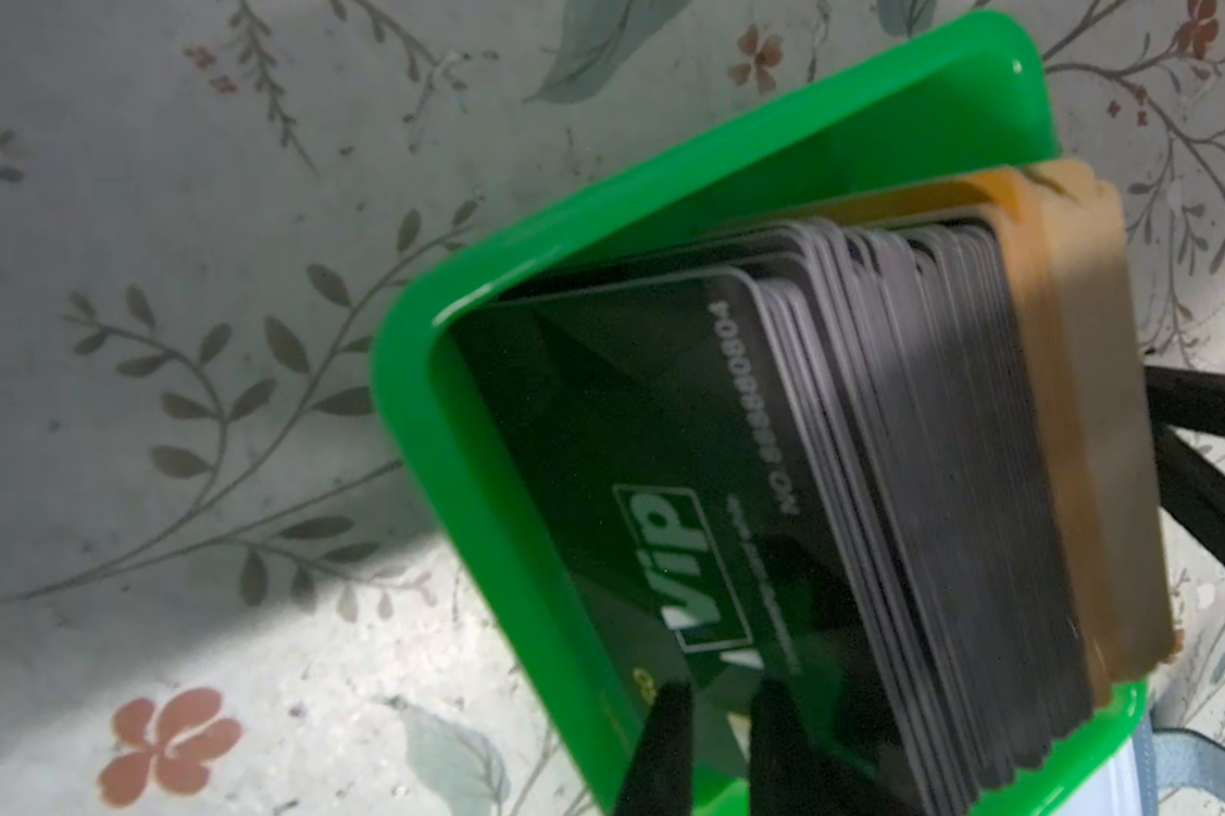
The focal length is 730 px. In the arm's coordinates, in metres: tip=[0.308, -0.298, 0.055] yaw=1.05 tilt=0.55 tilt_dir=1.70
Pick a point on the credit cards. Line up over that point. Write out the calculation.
Credit cards: pixel (949, 468)
Spot straight below the gripper: (659, 656)
Offset right in the image ≈ 0.031 m
Offset up in the image ≈ 0.030 m
Image right, in the arm's axes = (cos(yaw), sin(yaw)) = (cos(1.05), sin(1.05)) = (0.498, 0.867)
Image up, in the arm's axes = (-sin(yaw), cos(yaw)) = (-0.867, 0.498)
Move = offset right · image right + offset up · image up = 0.031 · (0.498, 0.867) + 0.030 · (-0.867, 0.498) = (-0.011, 0.042) m
New position = tip + move = (0.308, -0.298) + (-0.011, 0.042) = (0.297, -0.256) m
Length of the move = √((-0.011)² + 0.042²) = 0.043 m
Lined up before moving (within 0.02 m)? 0.043 ≥ 0.02, so no
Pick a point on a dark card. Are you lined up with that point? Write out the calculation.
Dark card: pixel (655, 468)
Spot straight below the gripper: (659, 656)
Offset right in the image ≈ -0.004 m
Offset up in the image ≈ 0.030 m
Image right, in the arm's axes = (cos(yaw), sin(yaw)) = (cos(1.05), sin(1.05)) = (0.498, 0.867)
Image up, in the arm's axes = (-sin(yaw), cos(yaw)) = (-0.867, 0.498)
Move = offset right · image right + offset up · image up = -0.004 · (0.498, 0.867) + 0.030 · (-0.867, 0.498) = (-0.028, 0.011) m
New position = tip + move = (0.308, -0.298) + (-0.028, 0.011) = (0.280, -0.287) m
Length of the move = √((-0.028)² + 0.011²) = 0.030 m
Lined up (within 0.02 m)? 0.030 ≥ 0.02, so no
